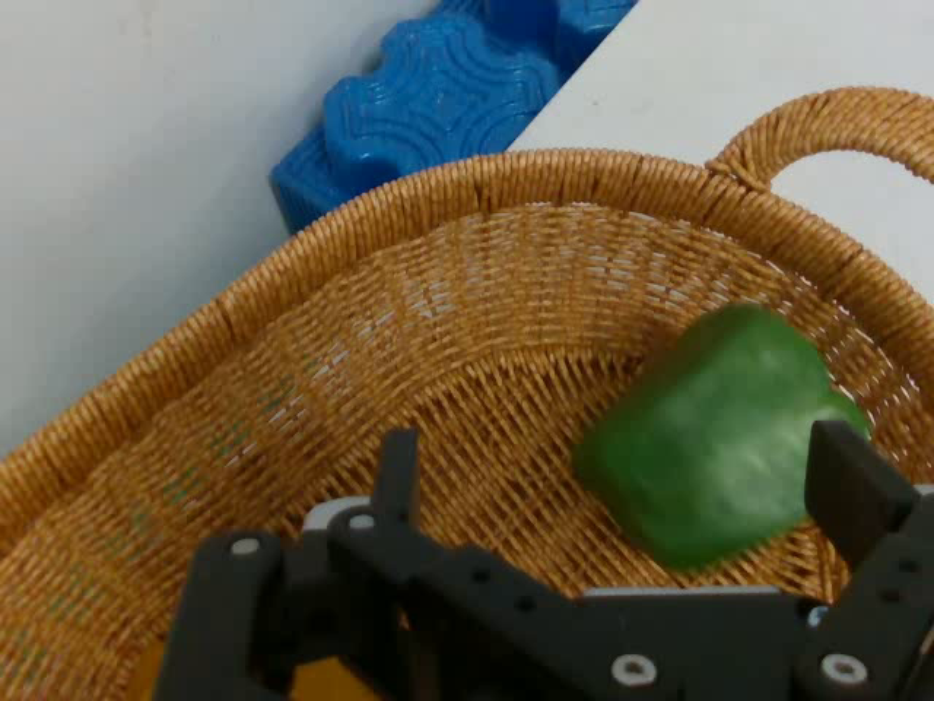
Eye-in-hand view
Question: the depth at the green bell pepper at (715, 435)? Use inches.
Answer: 10.1 inches.

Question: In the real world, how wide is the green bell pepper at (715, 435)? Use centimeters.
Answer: 8.1 centimeters.

